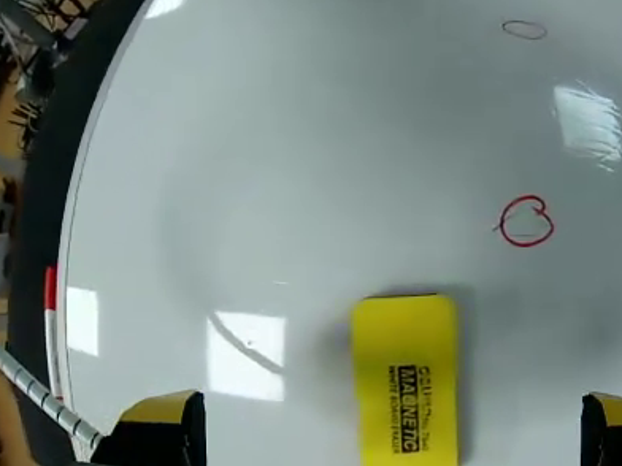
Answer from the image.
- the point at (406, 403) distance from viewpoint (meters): 0.13
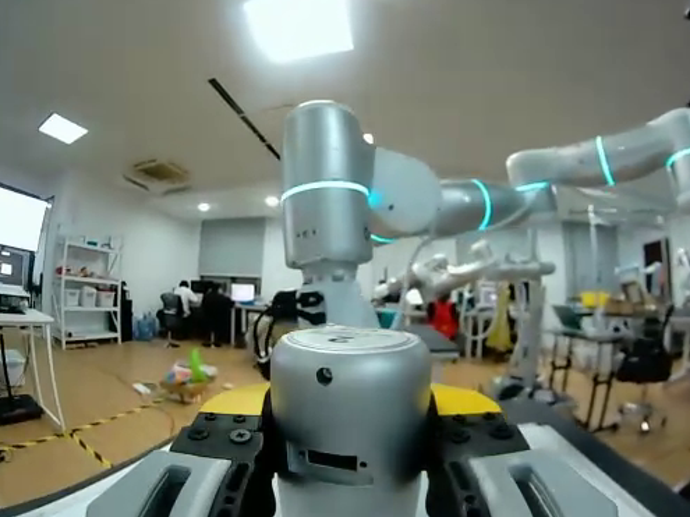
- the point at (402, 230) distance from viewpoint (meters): 0.36
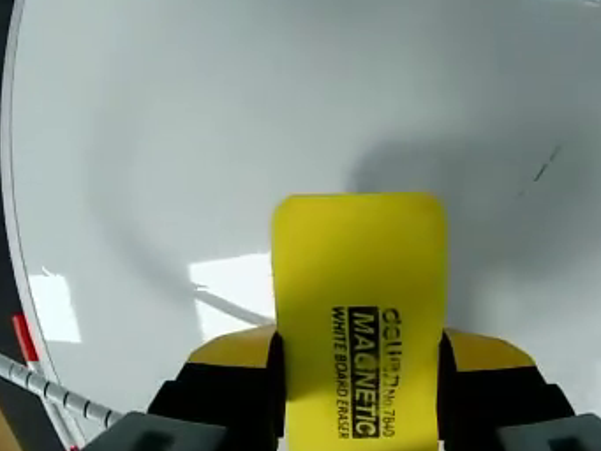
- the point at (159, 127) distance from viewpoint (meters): 0.18
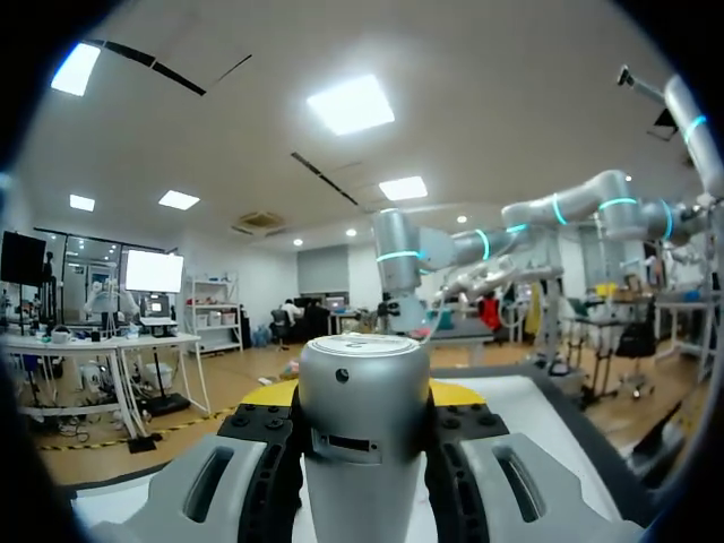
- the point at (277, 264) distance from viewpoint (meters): 5.66
